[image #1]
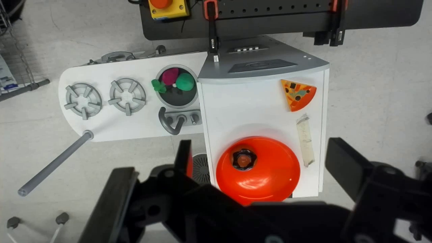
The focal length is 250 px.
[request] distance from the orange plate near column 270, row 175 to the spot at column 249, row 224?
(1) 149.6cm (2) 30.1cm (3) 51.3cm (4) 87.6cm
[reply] 3
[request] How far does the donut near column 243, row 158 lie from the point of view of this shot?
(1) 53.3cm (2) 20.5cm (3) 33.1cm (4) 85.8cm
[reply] 1
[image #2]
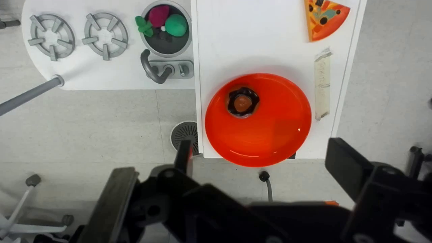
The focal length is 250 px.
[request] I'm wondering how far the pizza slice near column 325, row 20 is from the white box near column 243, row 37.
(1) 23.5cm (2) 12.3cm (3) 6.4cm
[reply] 2
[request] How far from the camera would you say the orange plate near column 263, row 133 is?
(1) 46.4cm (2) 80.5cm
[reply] 1
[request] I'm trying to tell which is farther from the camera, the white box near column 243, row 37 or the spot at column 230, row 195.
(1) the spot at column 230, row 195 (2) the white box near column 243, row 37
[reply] 1
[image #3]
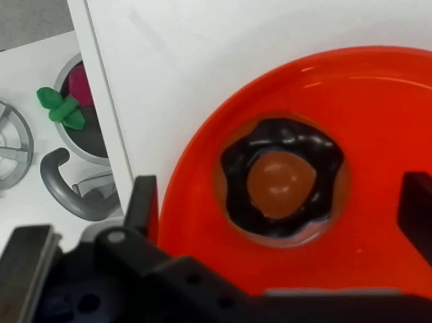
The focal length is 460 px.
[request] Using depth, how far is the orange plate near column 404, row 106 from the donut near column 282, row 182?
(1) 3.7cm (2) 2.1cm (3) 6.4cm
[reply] 3
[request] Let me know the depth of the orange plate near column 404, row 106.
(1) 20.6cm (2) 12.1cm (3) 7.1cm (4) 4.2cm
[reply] 1
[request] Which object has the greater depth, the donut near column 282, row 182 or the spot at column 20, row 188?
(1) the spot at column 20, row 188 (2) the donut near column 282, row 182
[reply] 1
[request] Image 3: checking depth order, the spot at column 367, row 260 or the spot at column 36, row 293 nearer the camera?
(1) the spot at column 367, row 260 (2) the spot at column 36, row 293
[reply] 2
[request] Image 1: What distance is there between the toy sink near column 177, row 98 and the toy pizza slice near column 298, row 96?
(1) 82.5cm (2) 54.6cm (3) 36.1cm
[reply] 2
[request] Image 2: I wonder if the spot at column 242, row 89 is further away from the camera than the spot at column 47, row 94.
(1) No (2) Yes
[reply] 1
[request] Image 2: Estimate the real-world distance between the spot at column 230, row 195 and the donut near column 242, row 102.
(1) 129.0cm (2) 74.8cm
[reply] 1
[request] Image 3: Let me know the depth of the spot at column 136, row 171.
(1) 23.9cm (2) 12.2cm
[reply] 1
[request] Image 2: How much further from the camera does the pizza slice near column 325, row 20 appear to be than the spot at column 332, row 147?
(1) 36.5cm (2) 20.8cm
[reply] 2
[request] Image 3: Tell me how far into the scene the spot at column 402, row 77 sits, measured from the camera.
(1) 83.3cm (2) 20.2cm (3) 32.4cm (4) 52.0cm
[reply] 2
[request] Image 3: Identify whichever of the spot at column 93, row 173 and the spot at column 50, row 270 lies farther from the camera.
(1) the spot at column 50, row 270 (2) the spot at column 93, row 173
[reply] 2
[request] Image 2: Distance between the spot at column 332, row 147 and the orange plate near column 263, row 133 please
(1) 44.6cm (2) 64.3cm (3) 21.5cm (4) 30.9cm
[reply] 4
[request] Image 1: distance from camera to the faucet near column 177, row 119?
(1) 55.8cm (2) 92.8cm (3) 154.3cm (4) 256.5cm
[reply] 2
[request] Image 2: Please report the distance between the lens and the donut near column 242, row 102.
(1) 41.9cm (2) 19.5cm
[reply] 1
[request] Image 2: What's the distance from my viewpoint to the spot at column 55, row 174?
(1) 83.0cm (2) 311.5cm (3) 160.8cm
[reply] 3
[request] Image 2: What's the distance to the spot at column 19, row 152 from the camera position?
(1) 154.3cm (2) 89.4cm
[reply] 1
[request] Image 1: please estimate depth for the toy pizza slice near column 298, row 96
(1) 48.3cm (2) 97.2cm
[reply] 1
